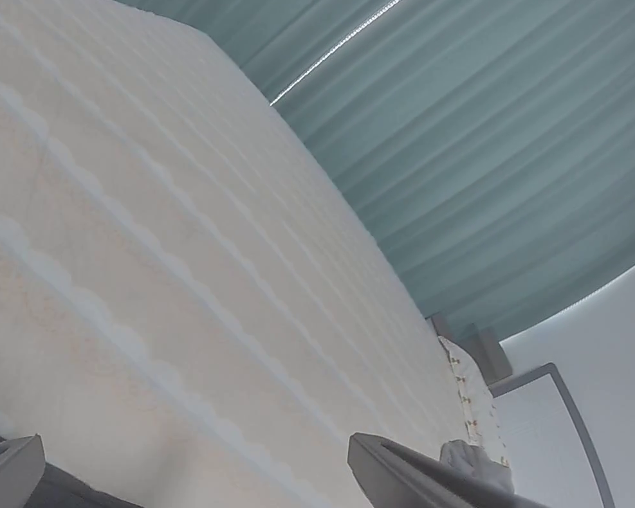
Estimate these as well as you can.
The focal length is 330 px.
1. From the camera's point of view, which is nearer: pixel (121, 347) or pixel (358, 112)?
Pixel (121, 347).
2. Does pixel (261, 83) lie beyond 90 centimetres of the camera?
Yes.
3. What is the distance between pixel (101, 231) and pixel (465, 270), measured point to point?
180.6 centimetres.
